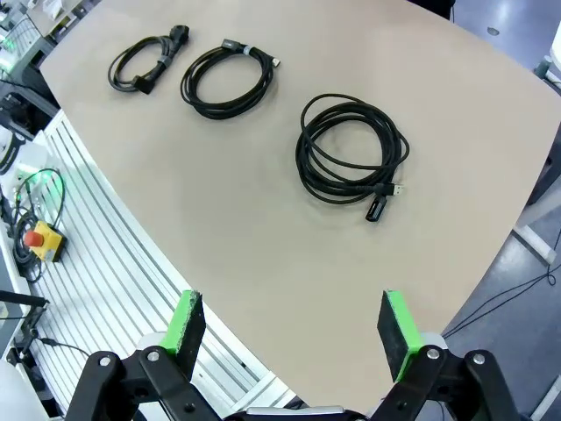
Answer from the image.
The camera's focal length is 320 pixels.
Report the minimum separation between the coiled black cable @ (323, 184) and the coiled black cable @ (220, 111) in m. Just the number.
0.068

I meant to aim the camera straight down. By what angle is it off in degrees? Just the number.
21

